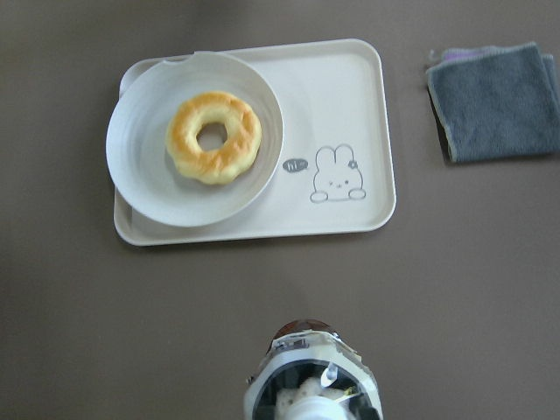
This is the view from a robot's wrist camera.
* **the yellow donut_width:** 4.0 inches
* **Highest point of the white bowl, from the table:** 1.0 inches
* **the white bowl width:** 7.8 inches
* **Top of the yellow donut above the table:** 1.4 inches
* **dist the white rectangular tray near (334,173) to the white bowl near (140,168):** 8.7 inches
